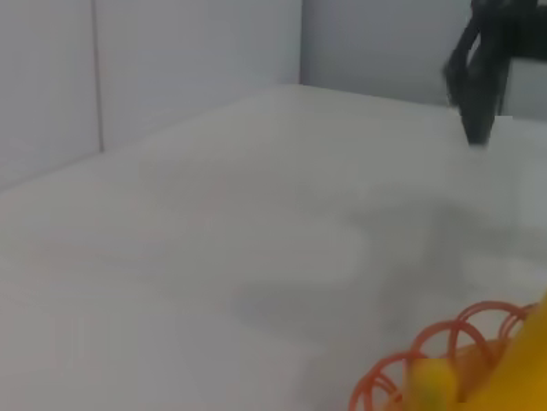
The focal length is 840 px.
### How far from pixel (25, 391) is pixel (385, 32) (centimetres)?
About 68.6cm

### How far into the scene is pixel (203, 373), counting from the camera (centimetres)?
About 40.5cm

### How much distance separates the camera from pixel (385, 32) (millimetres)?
About 965mm

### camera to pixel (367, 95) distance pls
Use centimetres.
About 94.6cm

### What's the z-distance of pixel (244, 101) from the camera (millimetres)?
About 905mm

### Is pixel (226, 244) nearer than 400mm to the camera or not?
No

